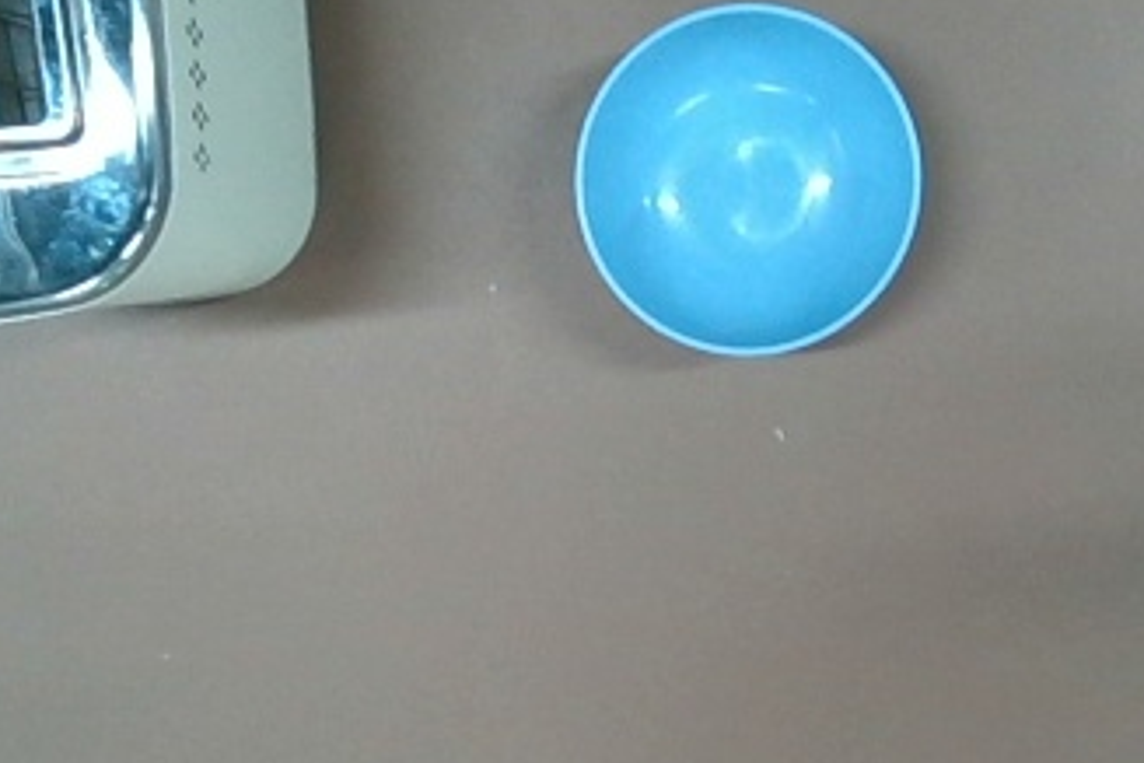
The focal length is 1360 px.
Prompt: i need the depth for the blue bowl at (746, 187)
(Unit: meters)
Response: The blue bowl at (746, 187) sits about 0.566 m away.

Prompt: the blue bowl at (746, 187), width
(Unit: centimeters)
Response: My estimate is 13.7 cm.

